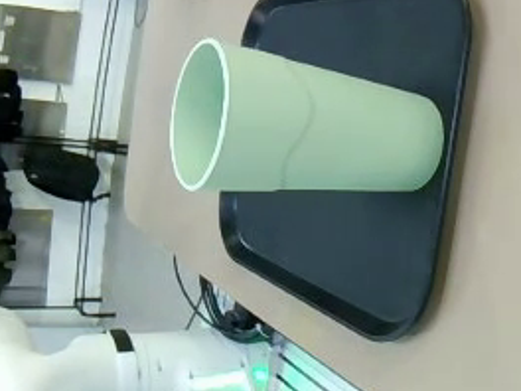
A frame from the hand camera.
The side of the image the tray at column 356, row 253 must move toward to reach the mint cup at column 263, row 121 is the left.
The tray at column 356, row 253 is the target; the vertical direction the mint cup needs to travel in the image is down.
